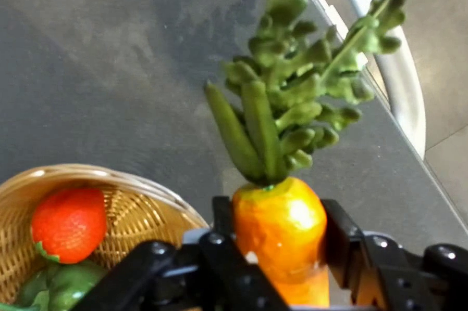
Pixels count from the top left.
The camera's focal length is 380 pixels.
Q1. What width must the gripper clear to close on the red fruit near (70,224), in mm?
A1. Just about 42 millimeters.

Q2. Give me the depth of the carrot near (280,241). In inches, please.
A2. 5.5 inches, roughly.

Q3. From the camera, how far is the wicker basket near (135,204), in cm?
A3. Looks like 23.9 centimeters.

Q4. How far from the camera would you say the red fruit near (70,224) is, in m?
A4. The red fruit near (70,224) sits about 0.217 meters away.

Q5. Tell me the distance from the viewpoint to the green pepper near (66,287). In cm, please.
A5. That's 22.3 centimeters.

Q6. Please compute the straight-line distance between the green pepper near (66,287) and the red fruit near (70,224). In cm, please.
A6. Estimated: 3.8 centimeters.

